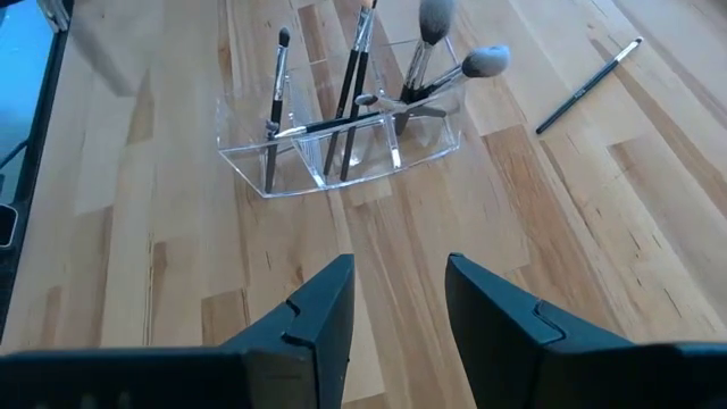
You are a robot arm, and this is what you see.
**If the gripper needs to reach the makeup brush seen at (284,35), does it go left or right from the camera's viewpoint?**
left

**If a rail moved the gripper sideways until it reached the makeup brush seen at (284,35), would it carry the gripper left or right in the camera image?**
left

